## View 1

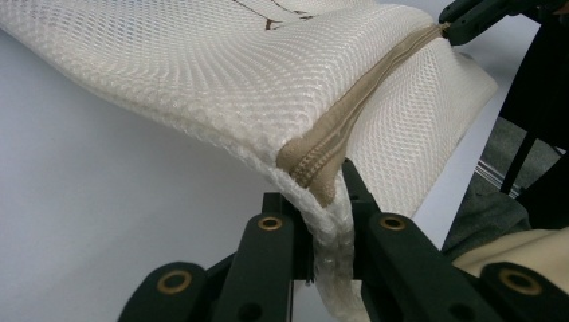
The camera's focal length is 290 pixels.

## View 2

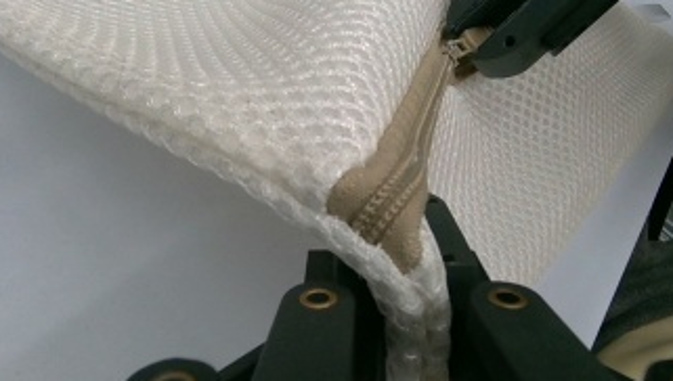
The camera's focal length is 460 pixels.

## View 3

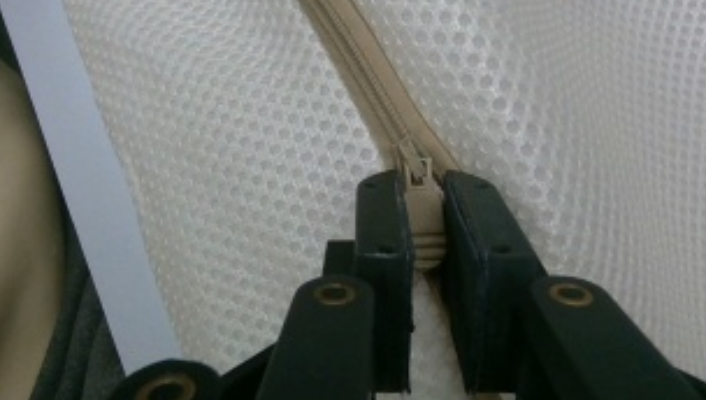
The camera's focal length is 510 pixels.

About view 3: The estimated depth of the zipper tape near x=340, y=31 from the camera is 11 centimeters.
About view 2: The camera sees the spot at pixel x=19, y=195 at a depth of 12 centimeters.
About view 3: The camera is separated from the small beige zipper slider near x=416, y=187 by 10 centimeters.
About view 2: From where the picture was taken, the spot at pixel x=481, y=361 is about 7 centimeters away.
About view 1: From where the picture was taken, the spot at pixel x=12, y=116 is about 14 centimeters away.
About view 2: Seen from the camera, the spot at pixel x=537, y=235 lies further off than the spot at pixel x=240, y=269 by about 4 centimeters.
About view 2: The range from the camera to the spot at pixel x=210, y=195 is 13 centimeters.
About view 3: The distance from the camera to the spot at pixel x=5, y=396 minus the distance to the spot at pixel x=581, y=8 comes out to 4 centimeters.
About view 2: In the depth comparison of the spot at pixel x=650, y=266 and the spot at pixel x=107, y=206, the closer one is the spot at pixel x=107, y=206.
